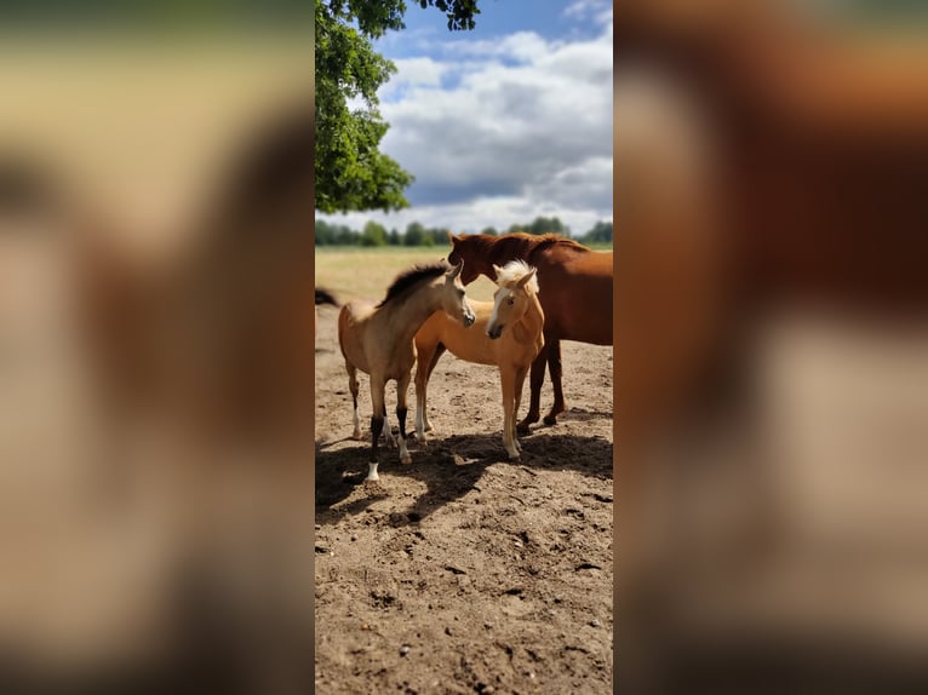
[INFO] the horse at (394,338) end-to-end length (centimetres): 128.0
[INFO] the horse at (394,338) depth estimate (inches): 142.6
